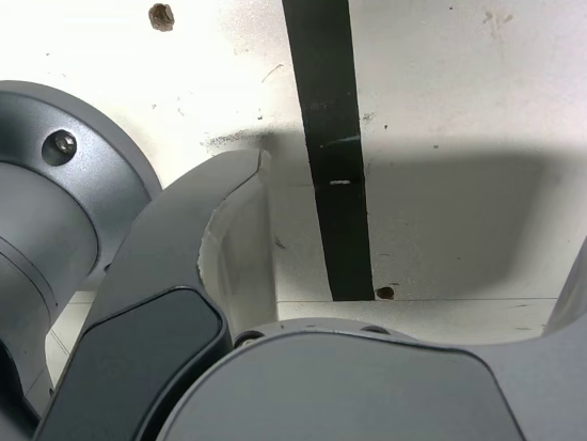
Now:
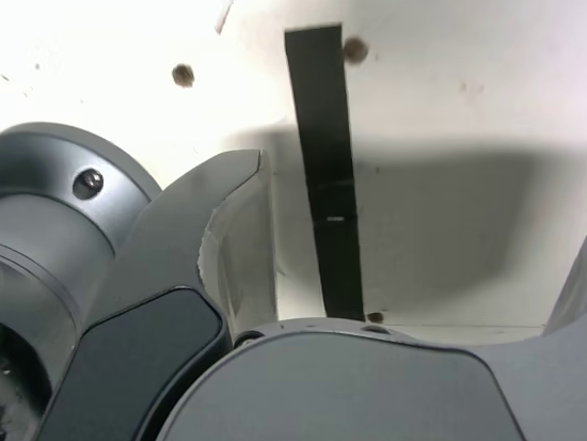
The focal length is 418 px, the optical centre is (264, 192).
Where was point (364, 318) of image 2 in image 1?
[373, 294]
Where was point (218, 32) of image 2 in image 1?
out of view
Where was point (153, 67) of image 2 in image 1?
[125, 9]
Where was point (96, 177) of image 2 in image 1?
[69, 141]
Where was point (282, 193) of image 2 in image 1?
[279, 155]
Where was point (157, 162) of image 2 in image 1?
[136, 120]
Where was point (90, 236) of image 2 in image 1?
[63, 207]
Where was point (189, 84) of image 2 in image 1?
[168, 28]
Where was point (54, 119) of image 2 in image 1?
[20, 76]
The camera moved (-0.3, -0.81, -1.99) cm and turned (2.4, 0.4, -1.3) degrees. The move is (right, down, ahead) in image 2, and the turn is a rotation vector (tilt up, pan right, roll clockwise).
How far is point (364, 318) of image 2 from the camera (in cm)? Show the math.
In image 1: (373, 294)
Lens distortion: small
With the camera's turn undone = (373, 294) rotated by (-2.4, -0.4, 1.3) degrees = (369, 315)
Shift in x = 369 - 364 = 5 px, too small to triangulate
Estimated depth: about 21.6 cm
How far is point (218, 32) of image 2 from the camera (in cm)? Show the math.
In image 1: out of view, so can't triangulate
Estimated depth: about 14.8 cm
